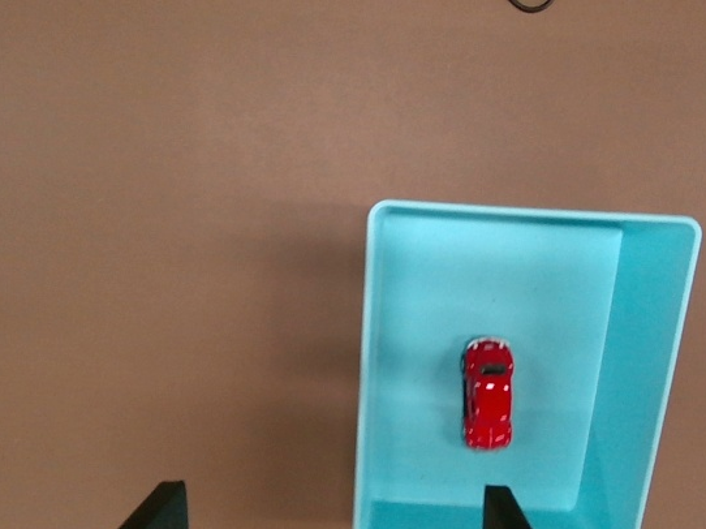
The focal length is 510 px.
Must the end effector translate rightward to align with the blue box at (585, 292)? Reply YES or NO.
YES
Along the line the hand is pointing, how far ahead of the fingertips does the toy at (487, 364) lie? (in mm) No need to be exact. Just the number.
290
Which way should the end effector shift to line up with the toy at (487, 364), left or right?
right
Work out how far the blue box is from the camera's viewpoint. (in mm) No need to be exact. Just the number.
472
In the end effector's frame, what's the up/down move from the current aim to the blue box? (in mm) No need to be exact.
up: 44
